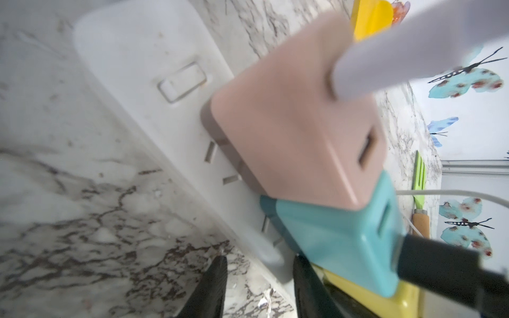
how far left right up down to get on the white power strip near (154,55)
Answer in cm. left by 4.4; up by 9.2
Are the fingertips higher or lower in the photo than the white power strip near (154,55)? lower
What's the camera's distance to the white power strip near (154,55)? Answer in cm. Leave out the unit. 7.6
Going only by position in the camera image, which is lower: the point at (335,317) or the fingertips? the point at (335,317)
